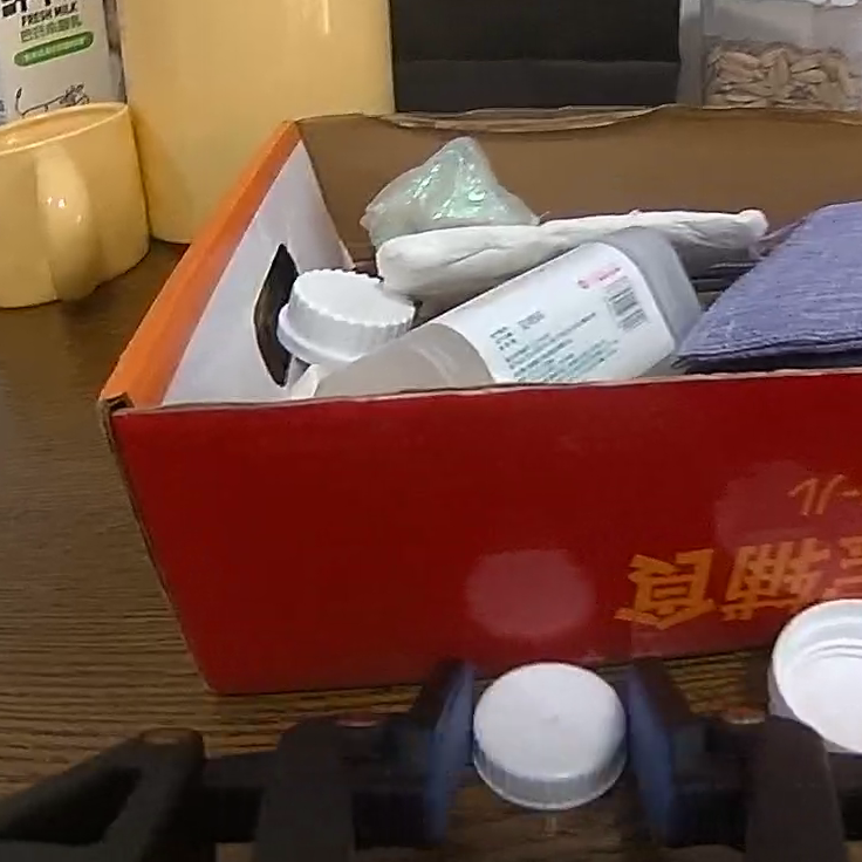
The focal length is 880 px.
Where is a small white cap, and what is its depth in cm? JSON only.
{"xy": [549, 726], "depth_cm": 14.4}
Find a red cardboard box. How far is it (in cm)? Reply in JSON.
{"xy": [747, 528], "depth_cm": 15.9}
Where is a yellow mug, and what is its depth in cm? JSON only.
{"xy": [43, 219], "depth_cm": 30.2}
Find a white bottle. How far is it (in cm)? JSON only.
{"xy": [513, 339], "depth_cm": 18.2}
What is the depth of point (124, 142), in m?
0.359
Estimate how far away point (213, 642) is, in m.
0.161
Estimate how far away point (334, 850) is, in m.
0.072
